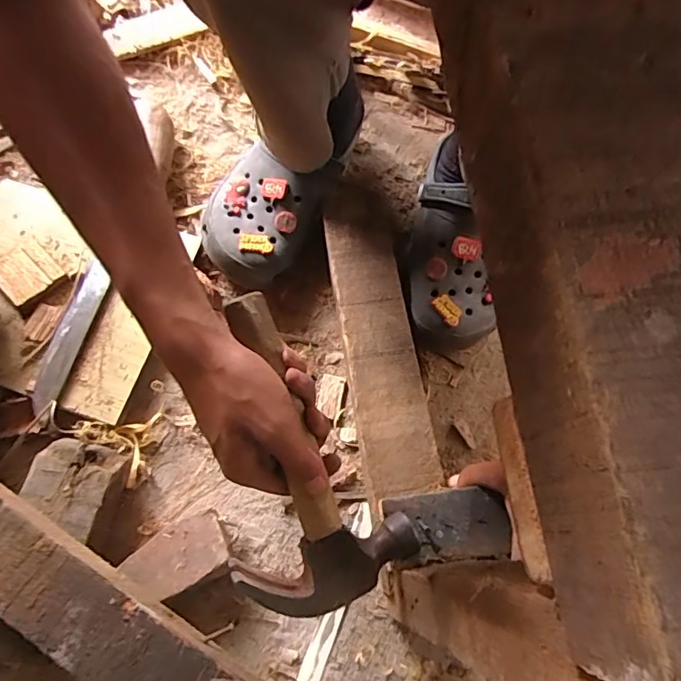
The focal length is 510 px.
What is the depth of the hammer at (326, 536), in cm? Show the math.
Edge pixels: (224, 305), (393, 562)
True size parallel to the image plane ≈ 20.6 cm
Size in pixels = √((393 - 224)² + (562 - 305)²) = 308 px
Depth = focal length · true size / size in pixels = 510 · 20.6 / 308 = 34.1 cm
